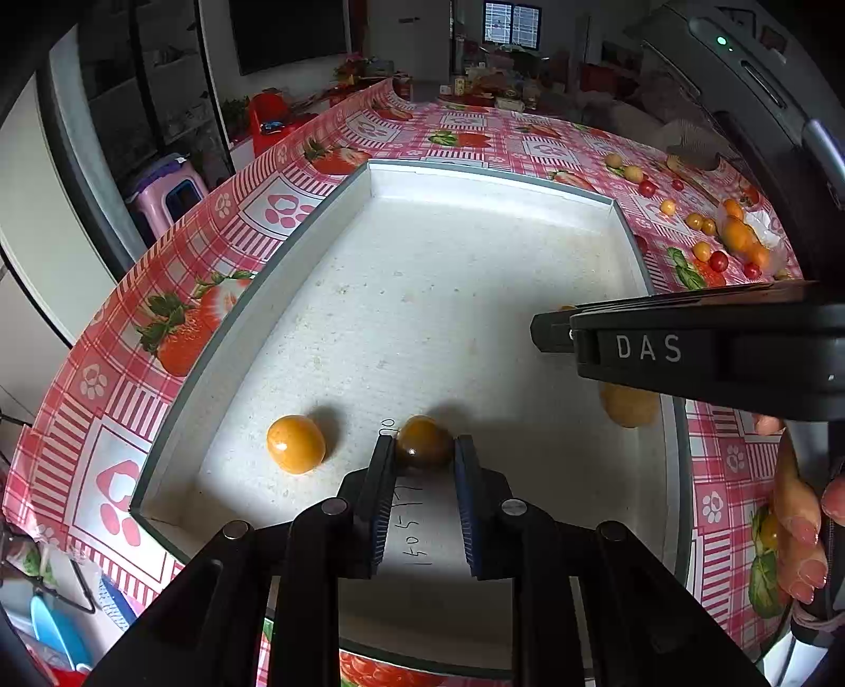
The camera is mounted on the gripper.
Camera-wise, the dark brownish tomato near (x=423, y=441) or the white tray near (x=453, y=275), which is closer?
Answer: dark brownish tomato
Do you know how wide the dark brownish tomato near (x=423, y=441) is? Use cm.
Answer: 2.1
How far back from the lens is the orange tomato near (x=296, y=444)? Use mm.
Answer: 111
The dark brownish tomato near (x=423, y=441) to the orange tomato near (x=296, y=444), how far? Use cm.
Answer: 4.7
